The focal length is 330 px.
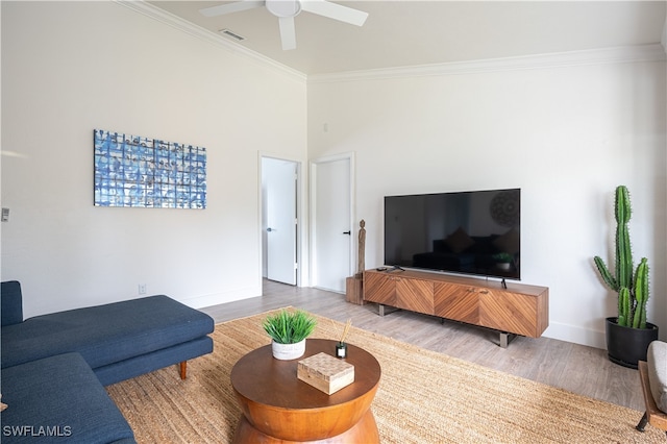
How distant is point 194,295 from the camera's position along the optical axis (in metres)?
4.11

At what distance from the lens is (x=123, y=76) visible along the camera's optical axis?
3475mm

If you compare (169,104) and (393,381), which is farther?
(169,104)

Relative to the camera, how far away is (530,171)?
3.34m

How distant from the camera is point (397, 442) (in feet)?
5.57

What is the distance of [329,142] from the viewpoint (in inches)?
200

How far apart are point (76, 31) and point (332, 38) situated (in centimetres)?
250

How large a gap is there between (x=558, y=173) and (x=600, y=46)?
1.15 metres

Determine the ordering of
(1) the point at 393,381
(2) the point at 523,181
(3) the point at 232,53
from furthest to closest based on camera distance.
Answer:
(3) the point at 232,53, (2) the point at 523,181, (1) the point at 393,381

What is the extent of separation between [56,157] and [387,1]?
3317mm

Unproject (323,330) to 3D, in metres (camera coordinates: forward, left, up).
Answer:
(3.33, 0.10, -1.08)

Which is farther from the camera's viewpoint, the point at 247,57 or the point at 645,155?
the point at 247,57

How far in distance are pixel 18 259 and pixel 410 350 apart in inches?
136

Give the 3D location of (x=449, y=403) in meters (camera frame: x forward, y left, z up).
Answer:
(2.04, -0.71, -1.11)

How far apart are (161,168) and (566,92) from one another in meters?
4.23

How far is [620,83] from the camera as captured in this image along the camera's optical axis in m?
2.94

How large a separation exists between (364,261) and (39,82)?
387 cm

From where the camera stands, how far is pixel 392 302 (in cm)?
378

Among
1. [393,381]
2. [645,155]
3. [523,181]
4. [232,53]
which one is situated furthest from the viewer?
[232,53]

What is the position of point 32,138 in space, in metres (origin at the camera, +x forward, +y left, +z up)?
(2.96, 2.66, 0.74)

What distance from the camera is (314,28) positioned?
140 inches

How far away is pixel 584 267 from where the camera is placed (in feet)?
10.1

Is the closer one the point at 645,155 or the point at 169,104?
the point at 645,155
